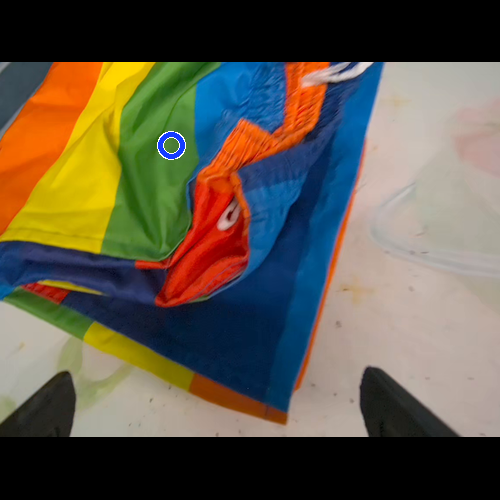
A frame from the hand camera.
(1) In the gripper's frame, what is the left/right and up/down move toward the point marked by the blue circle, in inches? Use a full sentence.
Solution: To aim the arm at the point marked by the blue circle, jog it 1.1 in to the left and 1.5 in up.
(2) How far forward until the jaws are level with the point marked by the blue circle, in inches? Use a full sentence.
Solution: Counting only the direction the gripper points, the point marked by the blue circle is ahead of the jaw tips by 5.0 in.
